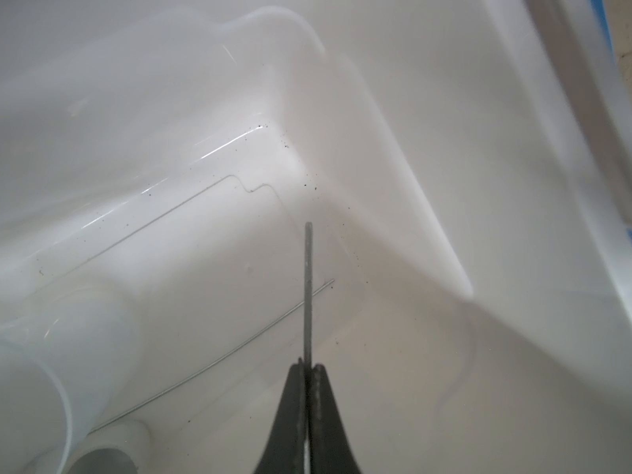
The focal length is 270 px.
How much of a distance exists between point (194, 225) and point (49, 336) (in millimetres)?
122

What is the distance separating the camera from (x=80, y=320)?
0.19m

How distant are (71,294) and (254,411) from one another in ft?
0.53

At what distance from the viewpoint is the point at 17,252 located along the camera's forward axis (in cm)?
18.0

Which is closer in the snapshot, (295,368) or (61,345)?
(295,368)

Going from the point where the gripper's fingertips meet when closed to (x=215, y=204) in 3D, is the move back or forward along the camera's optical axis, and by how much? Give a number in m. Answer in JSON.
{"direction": "forward", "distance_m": 0.114}

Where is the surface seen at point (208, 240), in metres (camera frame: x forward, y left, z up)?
(0.209, 0.086, -0.002)

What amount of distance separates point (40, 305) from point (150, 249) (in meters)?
0.08

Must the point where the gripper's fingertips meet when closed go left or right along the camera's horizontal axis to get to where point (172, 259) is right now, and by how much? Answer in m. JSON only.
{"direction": "left", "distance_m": 0.109}

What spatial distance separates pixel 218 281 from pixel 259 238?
0.04m

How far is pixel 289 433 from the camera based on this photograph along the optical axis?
0.213 feet

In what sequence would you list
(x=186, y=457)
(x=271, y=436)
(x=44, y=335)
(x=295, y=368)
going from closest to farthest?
(x=271, y=436) < (x=295, y=368) < (x=44, y=335) < (x=186, y=457)

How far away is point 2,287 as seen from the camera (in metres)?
0.18

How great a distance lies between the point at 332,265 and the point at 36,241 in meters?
0.22

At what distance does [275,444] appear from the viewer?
0.205ft

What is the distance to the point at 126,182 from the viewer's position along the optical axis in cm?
19.4

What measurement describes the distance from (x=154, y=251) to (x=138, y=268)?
0.02m

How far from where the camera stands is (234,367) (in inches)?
8.56

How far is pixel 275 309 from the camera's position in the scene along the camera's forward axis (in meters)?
0.22

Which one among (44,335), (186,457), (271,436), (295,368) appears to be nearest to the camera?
(271,436)

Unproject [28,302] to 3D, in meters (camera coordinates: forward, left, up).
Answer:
(0.183, 0.202, -0.043)

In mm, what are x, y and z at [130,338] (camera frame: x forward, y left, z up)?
(199, 140, -71)

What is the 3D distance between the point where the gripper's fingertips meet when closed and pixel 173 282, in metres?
0.15

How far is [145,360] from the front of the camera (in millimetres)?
202

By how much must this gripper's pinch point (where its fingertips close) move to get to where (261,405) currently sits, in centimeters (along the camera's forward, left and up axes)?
(12.9, 4.3, -8.3)

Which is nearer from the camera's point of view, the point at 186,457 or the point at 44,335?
the point at 44,335

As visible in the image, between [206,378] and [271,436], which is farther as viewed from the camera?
[206,378]
